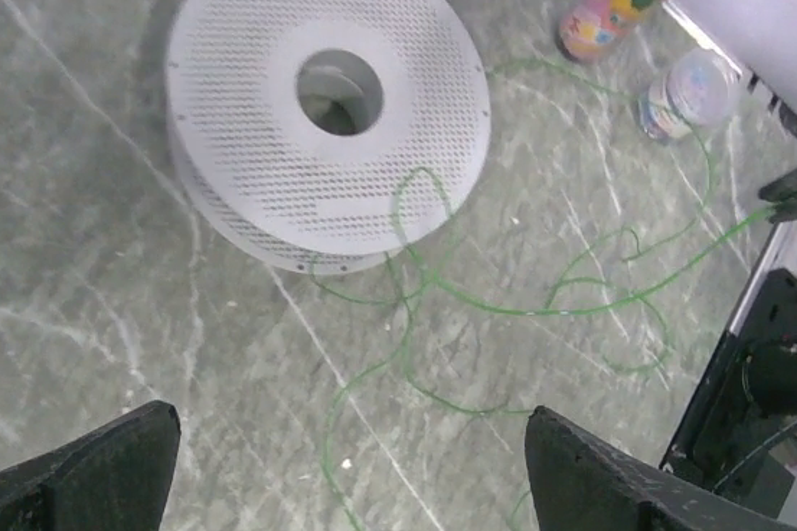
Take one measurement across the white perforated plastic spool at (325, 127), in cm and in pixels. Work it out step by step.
Physical size ≈ 19.6 cm
Opposite edges: (170, 127), (489, 127)
Size in the image = 489 − 170 = 319 px
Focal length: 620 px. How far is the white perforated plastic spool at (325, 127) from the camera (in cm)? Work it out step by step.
Distance = focal length × physical size / size in the image = 620 × 19.6 / 319 = 38.1 cm
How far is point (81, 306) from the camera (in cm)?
38.0
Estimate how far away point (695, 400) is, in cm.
51.9
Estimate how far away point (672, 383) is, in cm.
51.3
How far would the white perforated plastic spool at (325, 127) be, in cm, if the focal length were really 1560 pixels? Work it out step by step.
Distance = focal length × physical size / size in the image = 1560 × 19.6 / 319 = 95.8 cm
